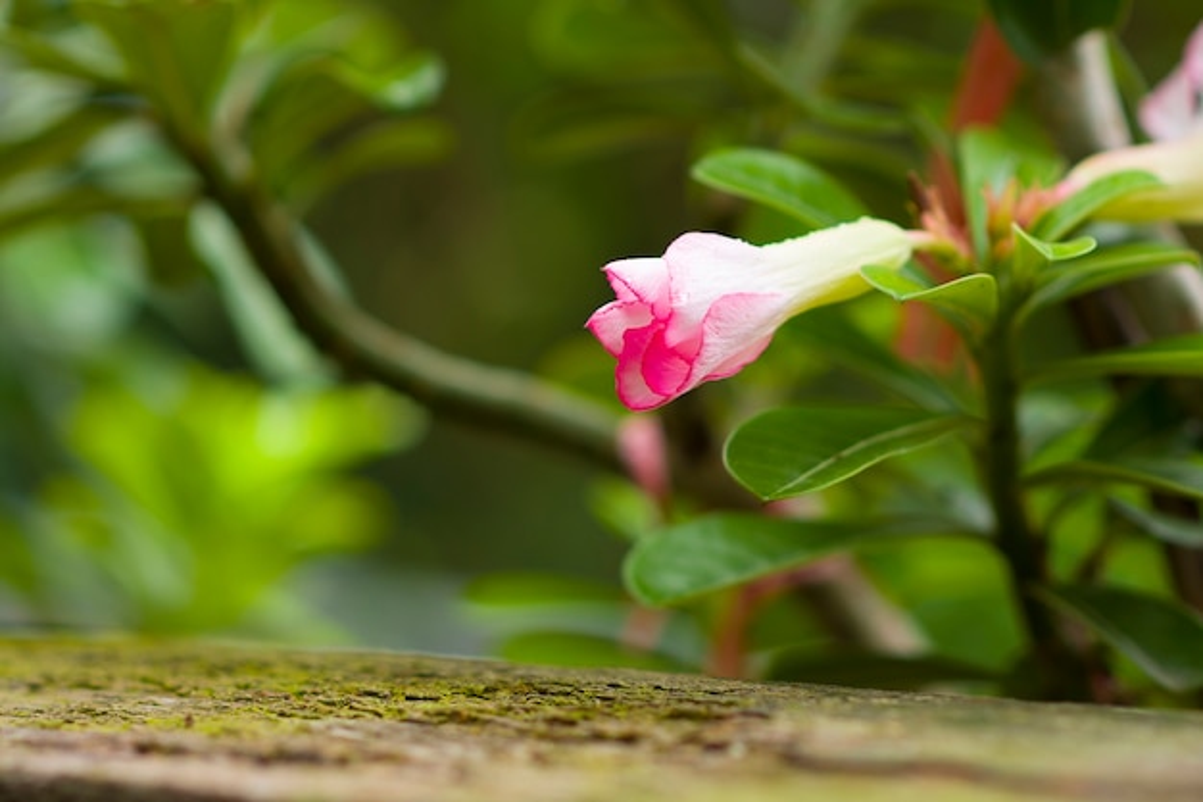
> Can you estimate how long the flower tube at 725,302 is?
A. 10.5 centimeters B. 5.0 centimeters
B.
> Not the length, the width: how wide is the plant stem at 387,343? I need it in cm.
1.3 centimeters.
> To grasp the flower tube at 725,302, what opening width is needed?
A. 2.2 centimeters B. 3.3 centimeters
A.
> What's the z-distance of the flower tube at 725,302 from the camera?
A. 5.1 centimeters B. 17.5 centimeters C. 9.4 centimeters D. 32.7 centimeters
D.
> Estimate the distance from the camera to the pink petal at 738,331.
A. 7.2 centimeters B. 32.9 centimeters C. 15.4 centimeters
B.
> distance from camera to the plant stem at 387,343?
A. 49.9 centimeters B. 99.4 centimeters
A.
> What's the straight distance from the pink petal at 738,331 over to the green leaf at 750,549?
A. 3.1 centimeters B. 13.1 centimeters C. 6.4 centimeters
C.
